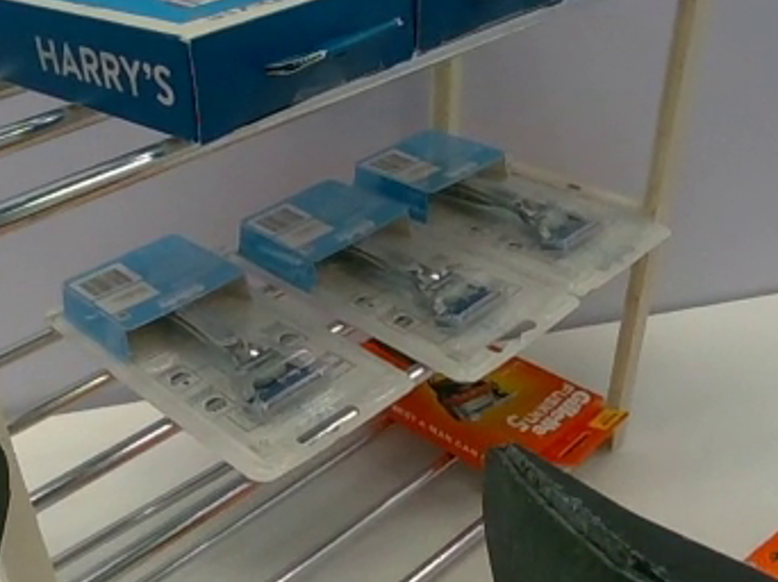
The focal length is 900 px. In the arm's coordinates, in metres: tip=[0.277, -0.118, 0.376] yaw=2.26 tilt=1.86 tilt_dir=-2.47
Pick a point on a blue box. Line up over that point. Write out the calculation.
Blue box: pixel (187, 37)
Going straight down, the gripper lands: below the picture
Offset right in the picture ≈ -0.023 m
Offset up in the picture ≈ 0.160 m
Picture right, in the arm's axes = (cos(yaw), sin(yaw)) = (cos(2.26), sin(2.26)) = (-0.636, 0.772)
Picture up, in the arm's axes = (-sin(yaw), cos(yaw)) = (-0.772, -0.636)
Move = offset right × picture right + offset up × picture up = -0.023 × (-0.636, 0.772) + 0.160 × (-0.772, -0.636) = (-0.109, -0.120) m
Target = tip + move = (0.277, -0.118) + (-0.109, -0.120) = (0.168, -0.238) m
Distance to move = √((-0.109)² + (-0.120)²) = 0.162 m
Lined up to begin with (within 0.02 m)? 0.162 ≥ 0.02, so no
